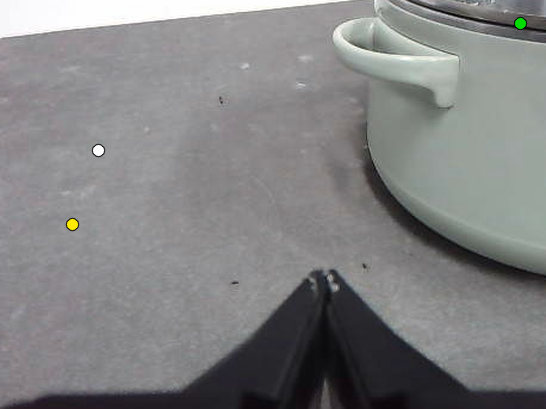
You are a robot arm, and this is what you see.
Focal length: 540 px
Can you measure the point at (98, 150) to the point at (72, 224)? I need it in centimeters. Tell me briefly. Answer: Straight line: 9.7 cm.
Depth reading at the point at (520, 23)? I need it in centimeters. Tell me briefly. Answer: 20.4 cm.
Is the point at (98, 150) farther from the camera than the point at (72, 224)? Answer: Yes
